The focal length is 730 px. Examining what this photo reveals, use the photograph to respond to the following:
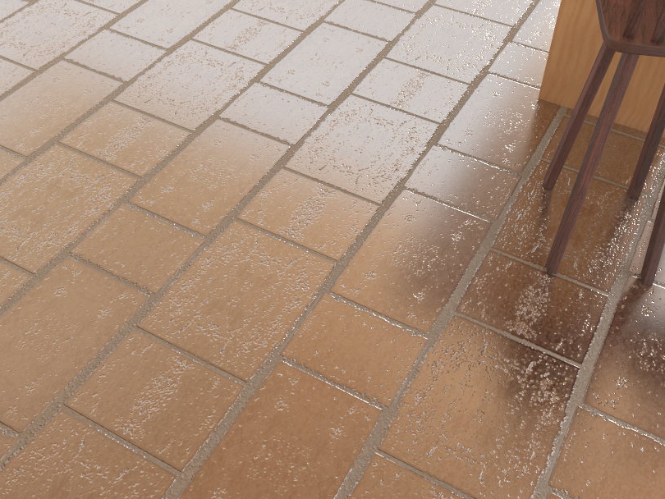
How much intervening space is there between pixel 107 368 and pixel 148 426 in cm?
24

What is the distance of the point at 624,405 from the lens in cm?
202

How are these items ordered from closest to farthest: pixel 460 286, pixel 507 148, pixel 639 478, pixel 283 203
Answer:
pixel 639 478
pixel 460 286
pixel 283 203
pixel 507 148

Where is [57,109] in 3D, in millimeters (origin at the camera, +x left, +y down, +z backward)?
(1095, -558, -2935)

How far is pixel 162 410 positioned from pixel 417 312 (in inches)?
31.4

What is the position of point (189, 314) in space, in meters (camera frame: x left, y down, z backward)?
(0.44, 0.20, -2.26)

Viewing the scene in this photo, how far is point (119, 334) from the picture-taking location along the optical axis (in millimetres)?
2213

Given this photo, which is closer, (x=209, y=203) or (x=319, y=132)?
(x=209, y=203)

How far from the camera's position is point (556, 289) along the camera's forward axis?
2.29 m

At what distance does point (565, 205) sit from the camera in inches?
100

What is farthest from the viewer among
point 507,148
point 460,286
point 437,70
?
point 437,70

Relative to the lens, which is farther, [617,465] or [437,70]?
[437,70]

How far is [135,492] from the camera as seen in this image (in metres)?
1.89

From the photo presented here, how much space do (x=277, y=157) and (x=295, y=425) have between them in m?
1.10

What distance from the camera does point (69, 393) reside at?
82.1 inches

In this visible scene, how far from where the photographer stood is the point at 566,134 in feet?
7.80

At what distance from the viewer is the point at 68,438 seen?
1995 mm

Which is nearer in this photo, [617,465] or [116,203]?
[617,465]

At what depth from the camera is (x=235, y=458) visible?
195 cm

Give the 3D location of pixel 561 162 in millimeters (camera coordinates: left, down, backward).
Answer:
(-788, -298, -2469)

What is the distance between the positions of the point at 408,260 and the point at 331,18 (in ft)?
4.95

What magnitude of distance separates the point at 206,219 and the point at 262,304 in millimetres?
427

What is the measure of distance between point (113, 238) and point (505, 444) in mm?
1417
